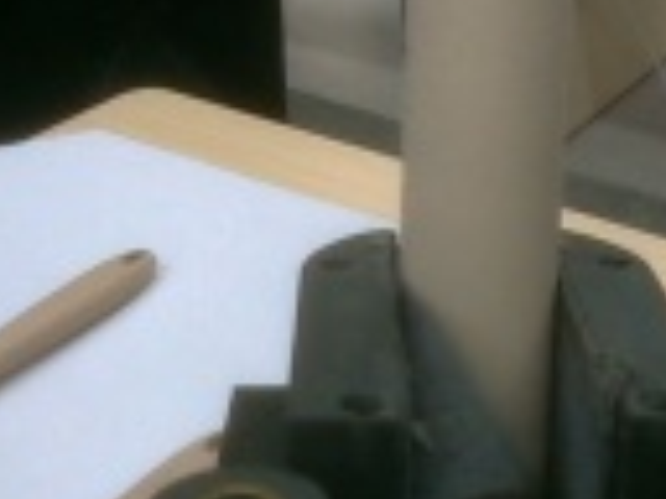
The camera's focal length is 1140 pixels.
### Let me know the depth of pixel 122,465.
A. 96.7 centimeters
B. 65.1 centimeters
C. 29.5 centimeters
D. 43.8 centimeters
D

### Let me know the depth of pixel 226,361.
A. 28.2 centimeters
B. 48.8 centimeters
B

### Let me know the depth of pixel 122,480.
A. 83.2 centimeters
B. 43.1 centimeters
C. 310.9 centimeters
D. 160.9 centimeters
B

### Let me know the depth of pixel 580,111.
A. 53.9 centimeters
B. 83.3 centimeters
C. 128.6 centimeters
D. 198.6 centimeters
D

